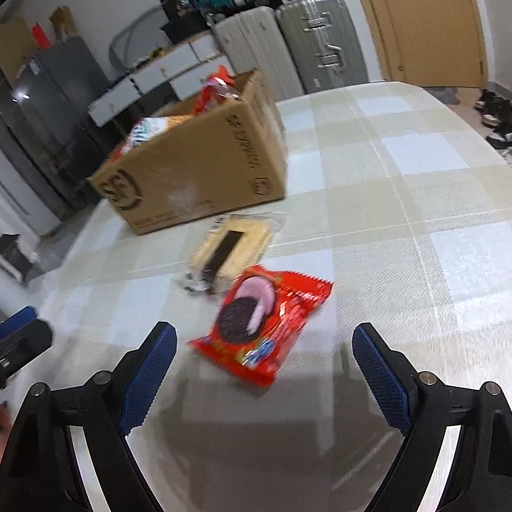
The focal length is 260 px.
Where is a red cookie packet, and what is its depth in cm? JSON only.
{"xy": [264, 325], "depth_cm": 15.5}
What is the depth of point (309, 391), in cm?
14.3
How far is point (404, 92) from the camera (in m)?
0.337
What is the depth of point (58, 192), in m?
2.070
